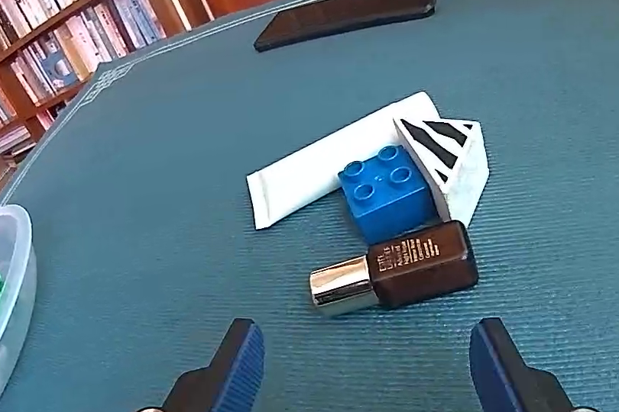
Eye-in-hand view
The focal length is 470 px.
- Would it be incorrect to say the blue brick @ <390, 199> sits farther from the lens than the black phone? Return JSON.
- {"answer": "yes"}
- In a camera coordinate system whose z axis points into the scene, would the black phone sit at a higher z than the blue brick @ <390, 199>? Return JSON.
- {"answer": "yes"}
